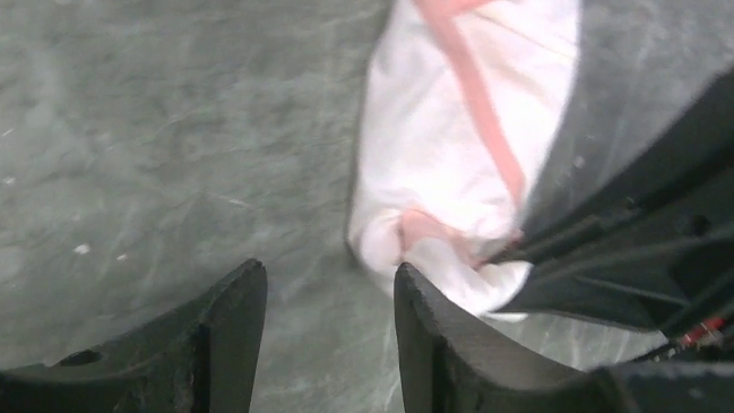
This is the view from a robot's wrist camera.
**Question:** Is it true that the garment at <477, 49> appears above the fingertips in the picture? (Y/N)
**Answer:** Y

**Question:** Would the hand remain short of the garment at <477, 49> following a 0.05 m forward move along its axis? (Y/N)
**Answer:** Y

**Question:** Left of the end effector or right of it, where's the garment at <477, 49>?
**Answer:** Right!

